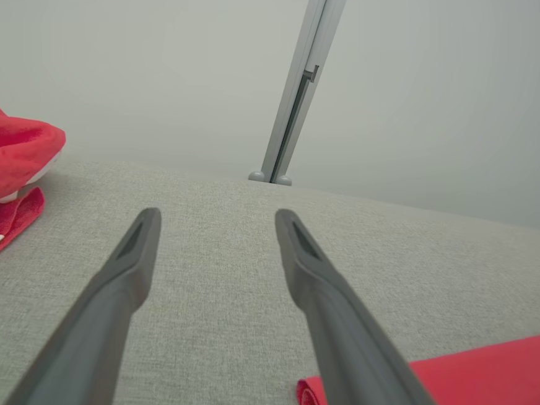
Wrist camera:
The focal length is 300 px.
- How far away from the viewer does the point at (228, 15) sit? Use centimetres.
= 57.6
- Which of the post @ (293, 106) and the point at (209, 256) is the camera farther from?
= post @ (293, 106)
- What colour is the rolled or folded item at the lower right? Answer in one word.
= Red
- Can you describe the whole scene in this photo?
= Two gripper fingers reach out over a flat surface covered in grey woven fabric. Red fabric items lie on the left and at the lower right. Behind the surface is a plain pale backdrop with a slanted metal post in front of it.
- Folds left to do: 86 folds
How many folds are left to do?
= There are 86 folds left to do.
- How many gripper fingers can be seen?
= There are two gripper fingers in view.
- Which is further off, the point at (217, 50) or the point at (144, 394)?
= point at (217, 50)
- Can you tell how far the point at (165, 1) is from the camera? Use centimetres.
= 54.6
